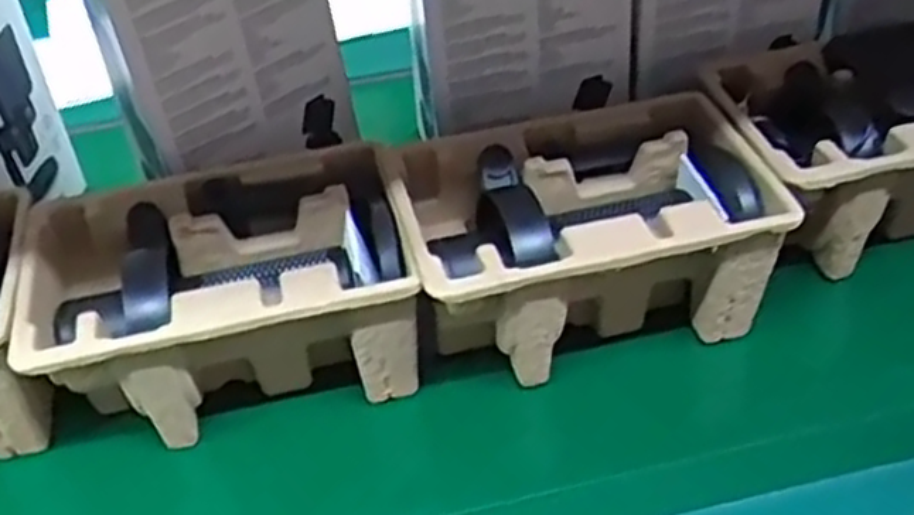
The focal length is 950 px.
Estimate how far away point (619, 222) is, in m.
0.55
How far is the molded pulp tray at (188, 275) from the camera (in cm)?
59.2
